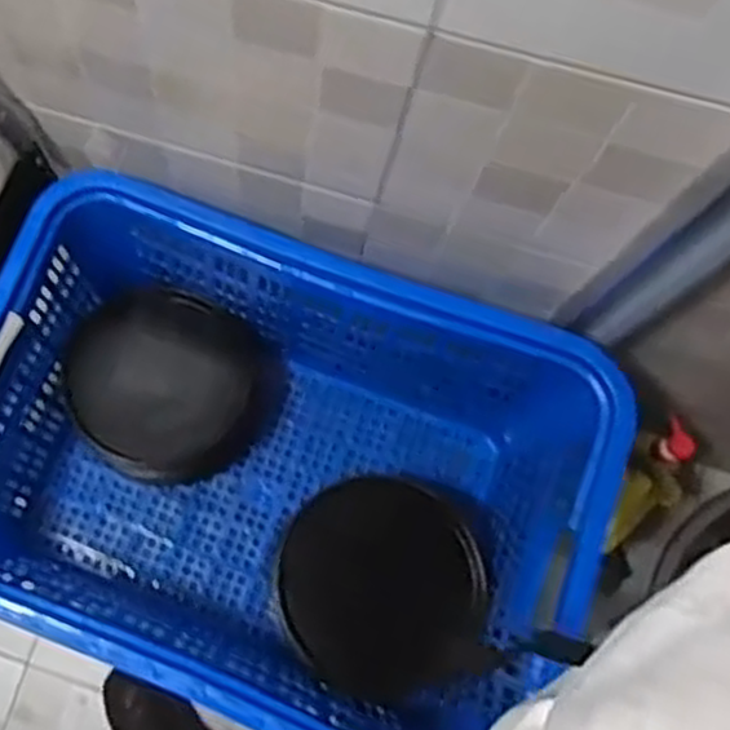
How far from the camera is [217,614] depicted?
119.8 cm

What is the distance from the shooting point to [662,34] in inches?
22.33

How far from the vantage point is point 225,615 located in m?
1.201

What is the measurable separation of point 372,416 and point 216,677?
18.13 inches

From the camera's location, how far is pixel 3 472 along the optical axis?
43.26 inches

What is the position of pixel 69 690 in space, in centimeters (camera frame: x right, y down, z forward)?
(-42.3, 45.9, 129.0)

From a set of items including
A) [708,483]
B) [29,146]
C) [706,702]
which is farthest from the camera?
[708,483]

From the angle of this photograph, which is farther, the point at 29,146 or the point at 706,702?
the point at 29,146

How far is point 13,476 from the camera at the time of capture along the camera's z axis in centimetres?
110.9

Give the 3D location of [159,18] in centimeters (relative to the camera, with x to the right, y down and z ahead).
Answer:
(-16.1, -27.3, 67.3)

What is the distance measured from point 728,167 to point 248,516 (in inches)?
29.48

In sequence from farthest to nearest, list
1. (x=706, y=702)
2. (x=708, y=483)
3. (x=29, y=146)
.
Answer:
(x=708, y=483) > (x=29, y=146) > (x=706, y=702)

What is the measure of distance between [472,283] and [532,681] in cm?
48.2

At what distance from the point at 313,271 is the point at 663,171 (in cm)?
36.7

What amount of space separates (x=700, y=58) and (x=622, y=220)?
250mm

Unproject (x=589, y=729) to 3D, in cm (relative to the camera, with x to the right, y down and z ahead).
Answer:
(8.9, 14.9, 41.5)

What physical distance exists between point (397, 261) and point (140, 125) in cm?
31.6

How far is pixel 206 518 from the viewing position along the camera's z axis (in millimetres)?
1212

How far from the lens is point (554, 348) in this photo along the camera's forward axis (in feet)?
3.126

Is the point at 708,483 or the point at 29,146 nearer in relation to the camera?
the point at 29,146

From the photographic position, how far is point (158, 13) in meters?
0.668

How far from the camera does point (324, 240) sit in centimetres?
100.1
